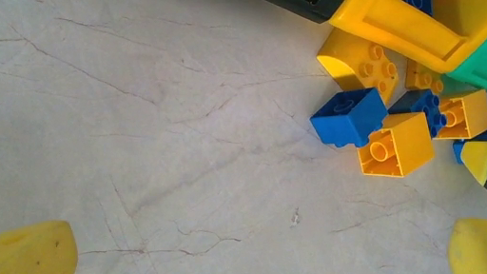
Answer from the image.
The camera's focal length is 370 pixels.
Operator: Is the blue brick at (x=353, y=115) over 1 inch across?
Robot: yes
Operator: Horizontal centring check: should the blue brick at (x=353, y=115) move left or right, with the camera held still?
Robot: left
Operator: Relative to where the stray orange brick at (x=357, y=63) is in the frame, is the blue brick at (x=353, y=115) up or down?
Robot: down
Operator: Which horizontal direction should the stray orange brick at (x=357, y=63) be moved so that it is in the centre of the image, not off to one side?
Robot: left
